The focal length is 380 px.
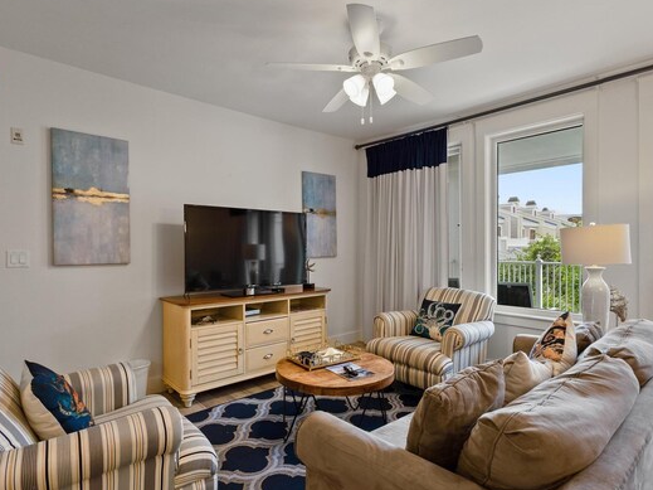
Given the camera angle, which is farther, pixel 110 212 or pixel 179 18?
pixel 110 212

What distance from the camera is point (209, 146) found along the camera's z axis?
3609 mm

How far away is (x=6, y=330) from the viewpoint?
2615 millimetres

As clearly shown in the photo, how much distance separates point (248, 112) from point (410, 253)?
226 cm

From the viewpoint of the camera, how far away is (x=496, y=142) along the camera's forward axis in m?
3.67

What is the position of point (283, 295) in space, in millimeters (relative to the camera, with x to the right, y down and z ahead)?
(-401, 475, 3542)

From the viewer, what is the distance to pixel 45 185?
2.77 metres

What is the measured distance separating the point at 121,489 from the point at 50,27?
264 cm

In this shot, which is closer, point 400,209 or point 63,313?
point 63,313

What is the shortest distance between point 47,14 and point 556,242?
4098 millimetres

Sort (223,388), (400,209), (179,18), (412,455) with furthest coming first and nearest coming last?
(400,209), (223,388), (179,18), (412,455)

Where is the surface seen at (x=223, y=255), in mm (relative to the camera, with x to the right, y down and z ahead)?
(-908, 90, 3326)

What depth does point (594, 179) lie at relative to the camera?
2.99 meters

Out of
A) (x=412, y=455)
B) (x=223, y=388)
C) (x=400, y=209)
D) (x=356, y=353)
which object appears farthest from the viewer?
(x=400, y=209)

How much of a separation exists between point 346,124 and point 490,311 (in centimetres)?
243

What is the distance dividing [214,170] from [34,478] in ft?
9.53

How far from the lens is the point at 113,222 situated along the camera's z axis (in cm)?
303

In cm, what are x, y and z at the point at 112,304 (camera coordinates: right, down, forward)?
(-172, 48, 305)

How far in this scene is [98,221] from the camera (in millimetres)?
2958

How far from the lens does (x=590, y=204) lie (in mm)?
3009

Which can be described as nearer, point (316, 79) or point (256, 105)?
point (316, 79)

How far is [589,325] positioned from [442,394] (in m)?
1.54

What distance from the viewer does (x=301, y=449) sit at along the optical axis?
124 centimetres
